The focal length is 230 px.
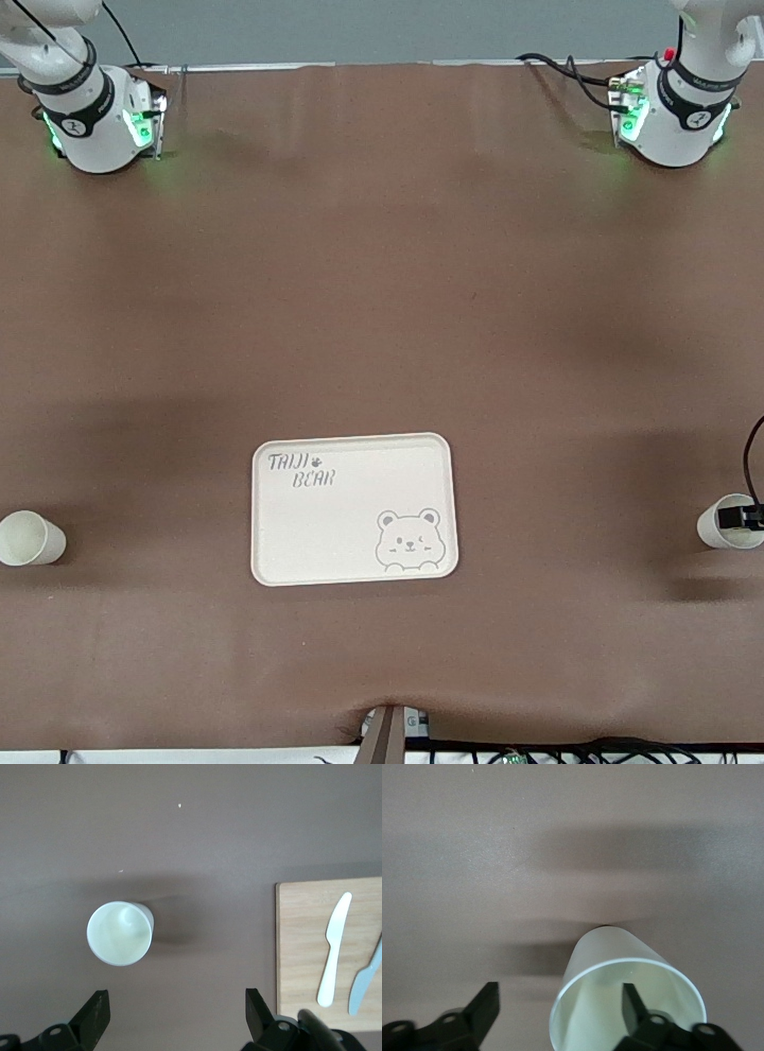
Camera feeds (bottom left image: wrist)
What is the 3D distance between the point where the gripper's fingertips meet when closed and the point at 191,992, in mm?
212

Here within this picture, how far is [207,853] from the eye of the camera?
1.108ft

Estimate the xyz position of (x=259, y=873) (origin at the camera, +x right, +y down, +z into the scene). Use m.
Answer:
(0.099, -0.051, 0.341)

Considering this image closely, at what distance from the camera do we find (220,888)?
1.128 ft

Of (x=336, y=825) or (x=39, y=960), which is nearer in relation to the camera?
(x=336, y=825)

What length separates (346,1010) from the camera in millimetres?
354

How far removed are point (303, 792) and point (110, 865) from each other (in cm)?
29.8

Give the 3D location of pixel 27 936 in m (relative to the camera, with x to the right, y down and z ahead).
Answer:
(-0.254, 0.043, 0.351)

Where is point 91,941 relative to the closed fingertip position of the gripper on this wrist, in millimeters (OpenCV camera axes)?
(-109, -21, 109)

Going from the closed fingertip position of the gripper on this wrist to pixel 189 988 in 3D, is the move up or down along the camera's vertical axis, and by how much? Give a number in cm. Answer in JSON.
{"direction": "down", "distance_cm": 6.6}

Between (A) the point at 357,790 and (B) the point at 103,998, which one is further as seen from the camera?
(A) the point at 357,790

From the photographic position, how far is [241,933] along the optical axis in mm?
352

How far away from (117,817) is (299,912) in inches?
11.68

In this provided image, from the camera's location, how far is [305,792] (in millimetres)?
328

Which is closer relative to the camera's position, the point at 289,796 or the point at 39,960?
the point at 289,796

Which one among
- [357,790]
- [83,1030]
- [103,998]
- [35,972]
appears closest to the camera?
[83,1030]

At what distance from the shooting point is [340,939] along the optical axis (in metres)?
0.339

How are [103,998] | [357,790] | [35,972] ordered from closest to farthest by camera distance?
[103,998] < [357,790] < [35,972]

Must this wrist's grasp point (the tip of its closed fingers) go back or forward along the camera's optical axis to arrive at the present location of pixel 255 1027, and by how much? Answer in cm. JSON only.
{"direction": "back", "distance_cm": 4.1}

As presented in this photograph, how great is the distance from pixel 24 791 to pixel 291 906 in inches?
16.38

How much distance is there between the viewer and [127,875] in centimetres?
34.1

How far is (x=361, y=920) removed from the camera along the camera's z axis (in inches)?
13.22

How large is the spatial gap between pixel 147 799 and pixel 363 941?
379 mm

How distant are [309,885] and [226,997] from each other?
21.1 centimetres

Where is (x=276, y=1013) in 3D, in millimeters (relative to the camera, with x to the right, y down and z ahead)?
(134, 169, 368)

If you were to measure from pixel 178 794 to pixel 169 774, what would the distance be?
0.030m

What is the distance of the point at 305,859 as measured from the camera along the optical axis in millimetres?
339
